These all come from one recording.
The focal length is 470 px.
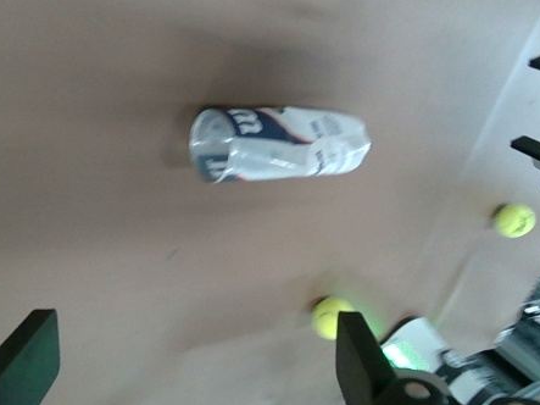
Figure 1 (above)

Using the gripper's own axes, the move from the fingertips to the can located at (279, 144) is 6.6 centimetres to the right, 4.8 centimetres up and 34.3 centimetres forward.
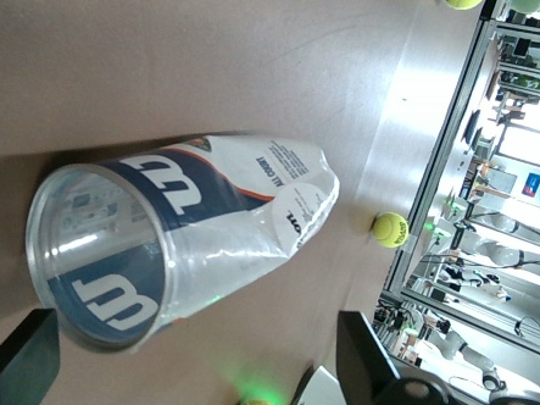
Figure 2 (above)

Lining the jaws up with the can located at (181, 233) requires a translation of 0.8 centimetres to the left and 3.1 centimetres up.
